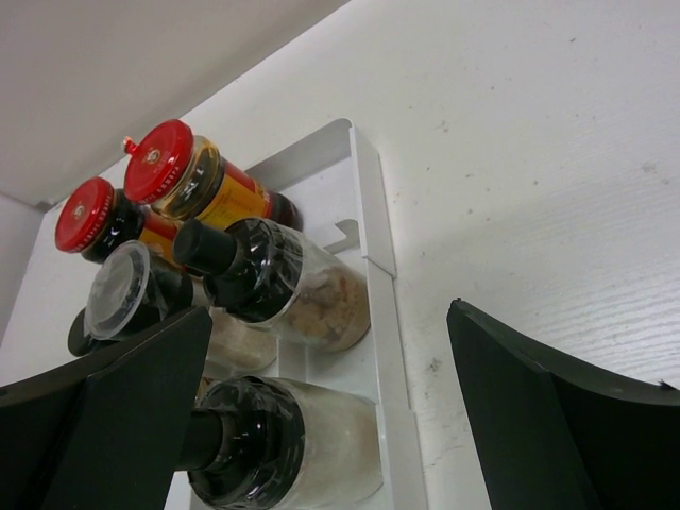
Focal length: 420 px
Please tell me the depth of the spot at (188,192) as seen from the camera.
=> roughly 28.7 cm
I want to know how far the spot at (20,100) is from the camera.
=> roughly 59.7 cm
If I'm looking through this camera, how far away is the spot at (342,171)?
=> roughly 37.5 cm
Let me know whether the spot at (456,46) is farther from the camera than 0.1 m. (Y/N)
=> Y
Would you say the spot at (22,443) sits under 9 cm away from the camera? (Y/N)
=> Y
